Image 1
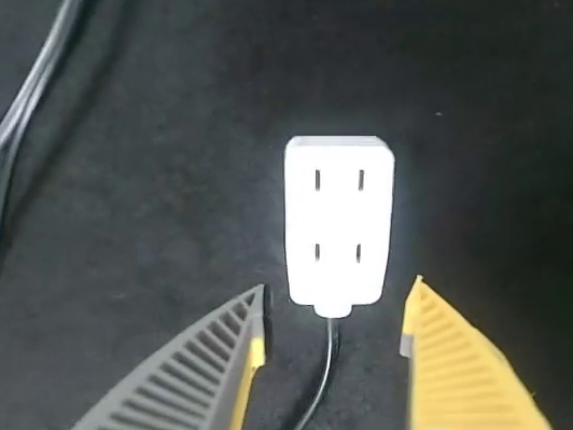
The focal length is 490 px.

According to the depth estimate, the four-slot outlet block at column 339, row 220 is 135 mm from the camera.
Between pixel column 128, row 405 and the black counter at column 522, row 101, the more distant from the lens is the black counter at column 522, row 101.
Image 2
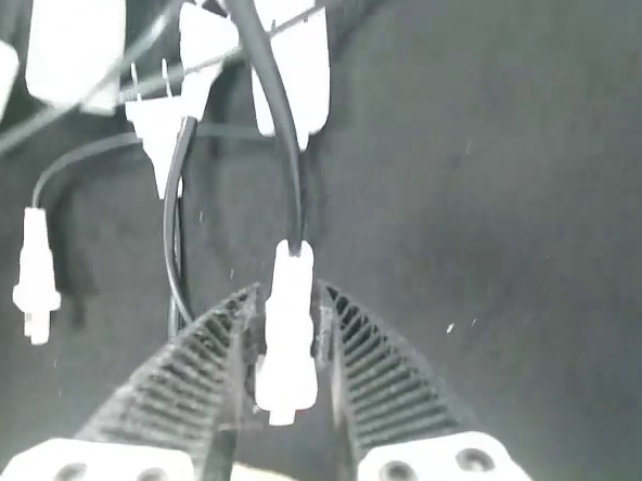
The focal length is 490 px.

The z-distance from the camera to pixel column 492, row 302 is 233 mm.
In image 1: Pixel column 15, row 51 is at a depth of 147 mm.
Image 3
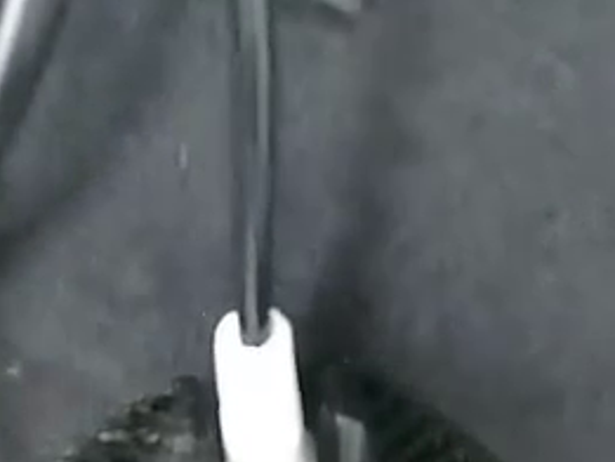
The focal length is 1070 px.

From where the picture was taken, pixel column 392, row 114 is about 107 mm away.
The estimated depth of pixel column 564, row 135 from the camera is 107 mm.
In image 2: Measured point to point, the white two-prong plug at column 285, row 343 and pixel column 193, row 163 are 122 mm apart.
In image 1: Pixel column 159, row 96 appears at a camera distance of 148 mm.
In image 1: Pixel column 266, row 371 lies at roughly 180 mm from the camera.
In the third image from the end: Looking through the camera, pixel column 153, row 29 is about 142 mm away.
